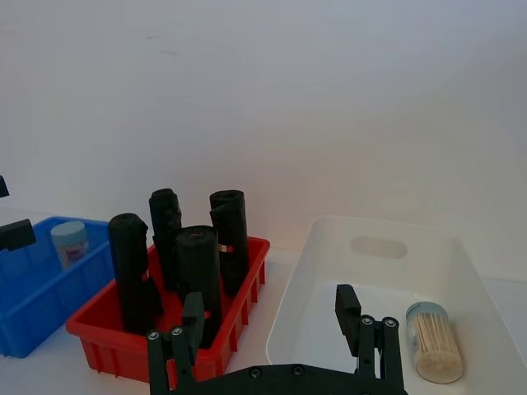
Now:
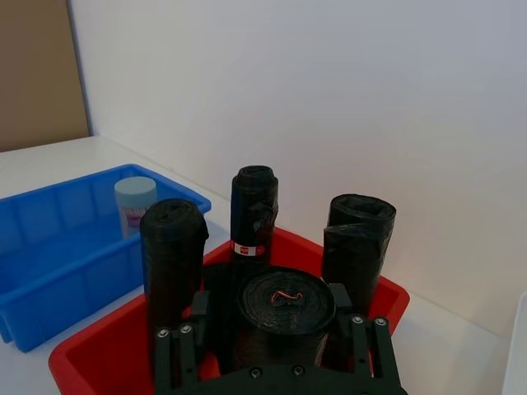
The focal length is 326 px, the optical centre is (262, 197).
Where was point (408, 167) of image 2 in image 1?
[254, 171]
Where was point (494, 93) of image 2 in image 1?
[282, 122]
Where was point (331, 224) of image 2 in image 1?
[212, 208]
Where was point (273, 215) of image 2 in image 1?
[179, 215]
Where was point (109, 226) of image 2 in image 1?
[45, 269]
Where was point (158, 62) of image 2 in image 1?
[52, 132]
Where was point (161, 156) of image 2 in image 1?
[68, 208]
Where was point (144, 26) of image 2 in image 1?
[32, 105]
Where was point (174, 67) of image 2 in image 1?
[68, 134]
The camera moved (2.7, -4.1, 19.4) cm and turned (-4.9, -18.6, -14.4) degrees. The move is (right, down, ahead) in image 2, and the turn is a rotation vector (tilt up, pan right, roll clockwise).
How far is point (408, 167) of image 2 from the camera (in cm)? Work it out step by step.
Same point in image 1: (254, 171)
Lens distortion: small
Corrected for the turn = (254, 171) rotated by (4.9, 18.6, 14.4) degrees = (373, 153)
Disparity in x = 373 - 408 = -35 px
Pixels from centre = 373 - 262 = 111 px
Depth = (focal length * move right - pixels from centre * move ahead) / disparity = (326 * 2.7 - 111 * 19.4) / (-35) = (880.2 - 2153.4) / (-35) = -1273.2 / (-35) = 36.4 cm
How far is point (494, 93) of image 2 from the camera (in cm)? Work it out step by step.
Same point in image 1: (282, 122)
Lens distortion: small
Corrected for the turn = (282, 122) rotated by (4.9, 18.6, 14.4) degrees = (420, 107)
Disparity in x = 420 - 494 = -74 px
Pixels from centre = 420 - 262 = 158 px
Depth = (focal length * move right - pixels from centre * move ahead) / disparity = (326 * 2.7 - 158 * 19.4) / (-74) = (880.2 - 3065.2) / (-74) = -2185 / (-74) = 29.5 cm
